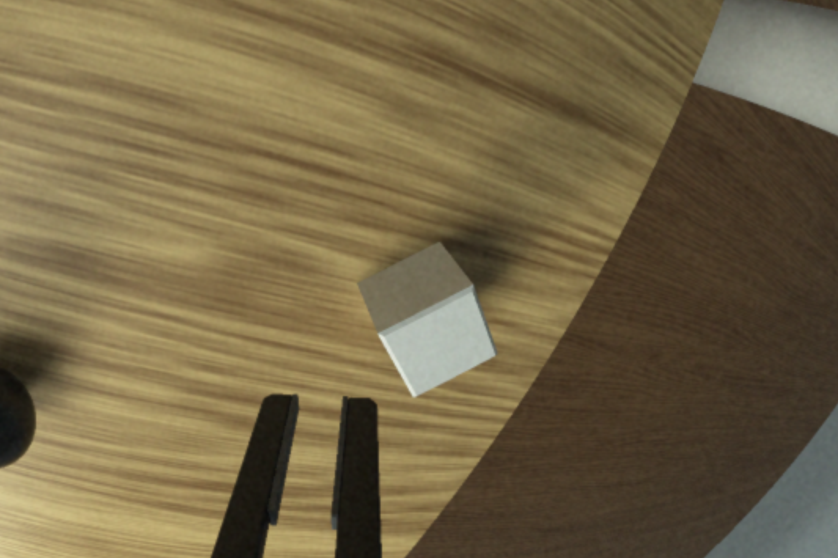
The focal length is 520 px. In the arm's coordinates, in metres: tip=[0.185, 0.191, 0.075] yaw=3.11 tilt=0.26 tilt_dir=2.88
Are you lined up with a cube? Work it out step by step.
Cube: at (428, 318)
Going straight down, the gripper lands at: (283, 229)
Gap right in the picture ≈ 0.040 m
Gap up in the picture ≈ -0.018 m
Picture right, in the arm's axes = (cos(yaw), sin(yaw)) = (cos(3.11), sin(3.11)) = (-1.000, 0.032)
Picture up, in the arm's axes = (-sin(yaw), cos(yaw)) = (-0.032, -1.000)
Move = gap right * picture right + gap up * picture up = 0.040 * (-1.000, 0.032) + (-0.018) * (-0.032, -1.000) = (-0.039, 0.019) m
New position = tip + move = (0.185, 0.191) + (-0.039, 0.019) = (0.146, 0.210) m
Distance to move = sqrt((-0.039)^2 + 0.019^2) = 0.043 m
Lined up (within 0.02 m)? 0.043 >= 0.02, so no
